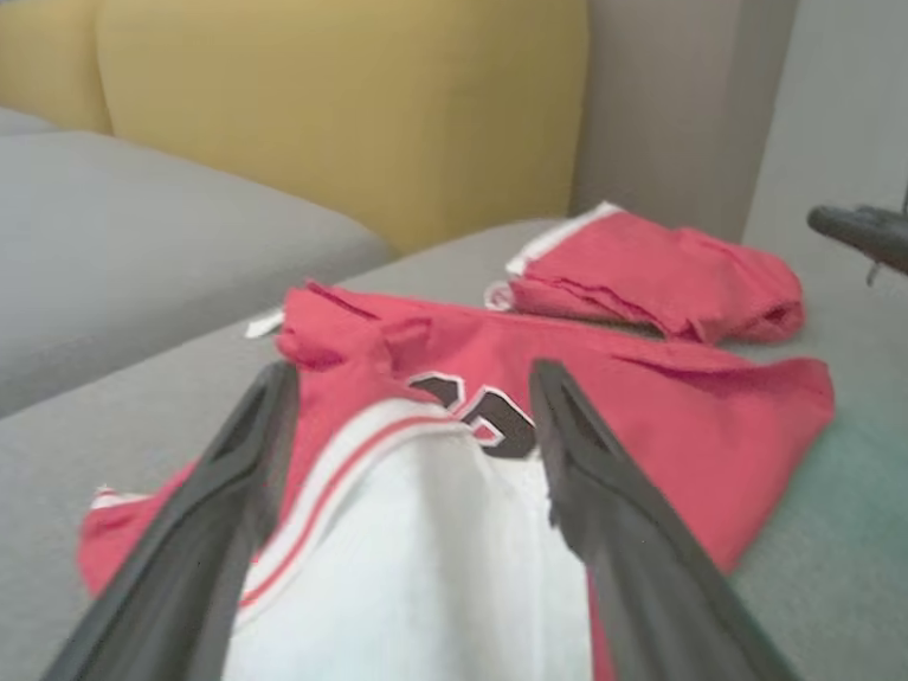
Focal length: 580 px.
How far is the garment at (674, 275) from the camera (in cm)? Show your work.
Real size ≈ 18.9 cm
Edge pixels: (521, 250), (801, 297)
Size in the image = √((801 − 521)² + (297 − 250)²) = 284 px
Distance = focal length × real size ÷ size in the image = 580 × 18.9 ÷ 284 = 38.6 cm
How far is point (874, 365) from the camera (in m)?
0.354
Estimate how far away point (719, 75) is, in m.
0.727
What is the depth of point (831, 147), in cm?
88.3
